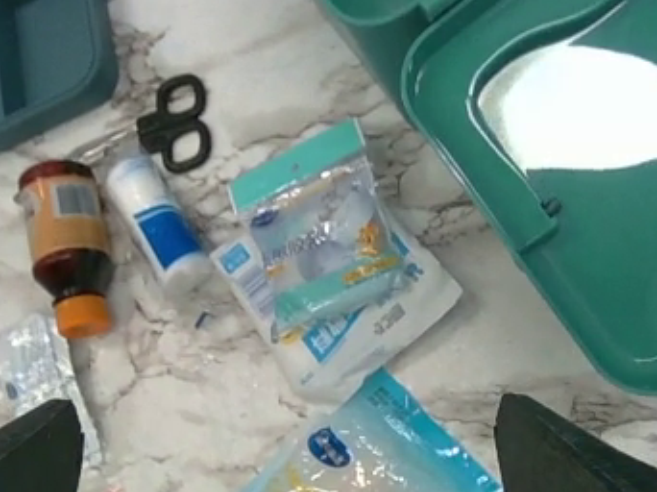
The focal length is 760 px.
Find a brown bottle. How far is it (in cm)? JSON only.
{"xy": [62, 200], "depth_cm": 42.9}
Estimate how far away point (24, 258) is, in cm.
48.2
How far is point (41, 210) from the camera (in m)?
0.427
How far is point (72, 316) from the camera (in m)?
0.418
